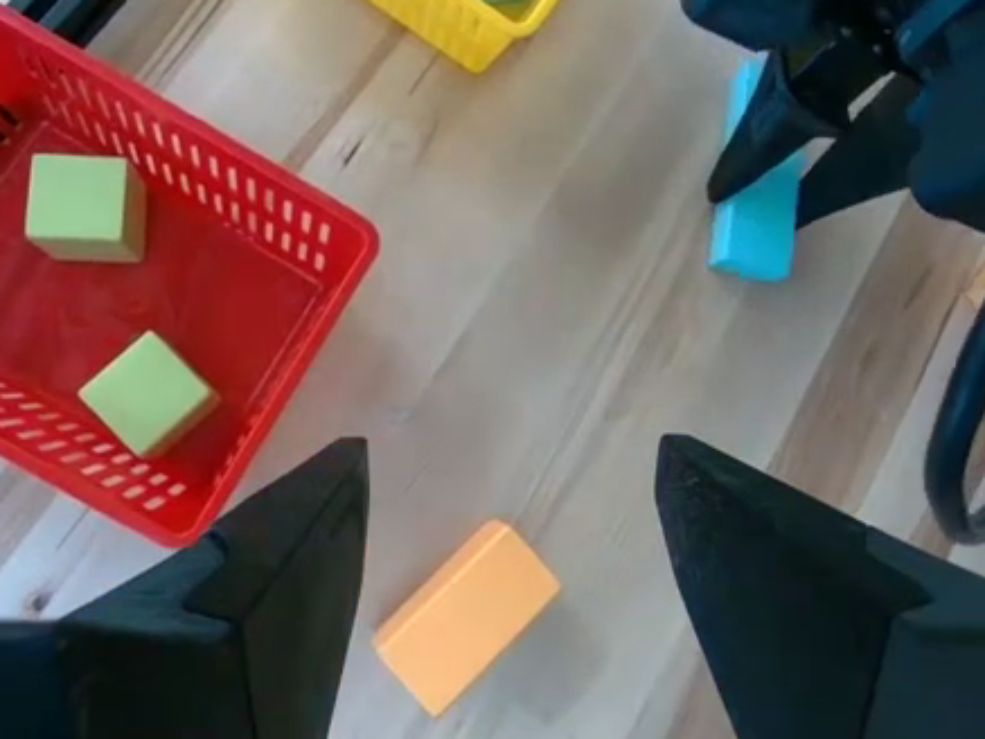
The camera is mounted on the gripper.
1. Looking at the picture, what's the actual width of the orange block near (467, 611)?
1.3 in
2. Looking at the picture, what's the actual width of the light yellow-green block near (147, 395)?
1.2 in
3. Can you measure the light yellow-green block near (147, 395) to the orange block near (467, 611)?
5.0 in
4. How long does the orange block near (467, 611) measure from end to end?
2.3 in
